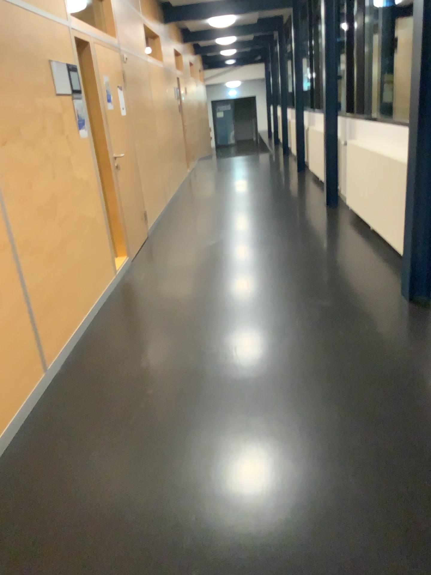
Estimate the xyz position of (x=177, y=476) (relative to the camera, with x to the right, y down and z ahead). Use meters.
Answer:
(-0.15, 0.80, 1.95)

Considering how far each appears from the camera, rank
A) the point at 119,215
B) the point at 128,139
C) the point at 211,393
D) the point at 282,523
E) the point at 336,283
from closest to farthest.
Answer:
the point at 282,523 < the point at 211,393 < the point at 336,283 < the point at 119,215 < the point at 128,139

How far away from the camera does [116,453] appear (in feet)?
6.95

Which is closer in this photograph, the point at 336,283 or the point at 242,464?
the point at 242,464

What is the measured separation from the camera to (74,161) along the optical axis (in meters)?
3.41

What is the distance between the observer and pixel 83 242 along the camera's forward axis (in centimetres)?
350

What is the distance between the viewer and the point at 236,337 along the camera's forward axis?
3057 mm

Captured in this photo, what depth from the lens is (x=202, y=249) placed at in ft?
16.1

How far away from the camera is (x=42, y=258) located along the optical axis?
279 cm

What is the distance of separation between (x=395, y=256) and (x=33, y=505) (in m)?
3.38

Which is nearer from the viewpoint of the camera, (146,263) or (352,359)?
(352,359)

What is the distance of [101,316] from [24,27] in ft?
6.45

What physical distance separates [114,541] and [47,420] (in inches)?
35.9

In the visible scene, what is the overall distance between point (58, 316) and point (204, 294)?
3.99 feet

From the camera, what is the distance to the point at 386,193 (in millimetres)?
4062

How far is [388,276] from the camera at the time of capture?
3750 mm

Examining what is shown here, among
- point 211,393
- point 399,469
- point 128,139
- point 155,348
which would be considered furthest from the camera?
point 128,139

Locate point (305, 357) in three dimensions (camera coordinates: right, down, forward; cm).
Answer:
(52, 44, 274)

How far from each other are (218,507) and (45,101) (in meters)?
2.54

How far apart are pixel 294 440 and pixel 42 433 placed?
121cm

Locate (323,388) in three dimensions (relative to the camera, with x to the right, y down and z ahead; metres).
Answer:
(0.56, 0.55, 2.43)

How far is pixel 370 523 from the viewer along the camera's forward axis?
1.65m

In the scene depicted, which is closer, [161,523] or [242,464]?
[161,523]
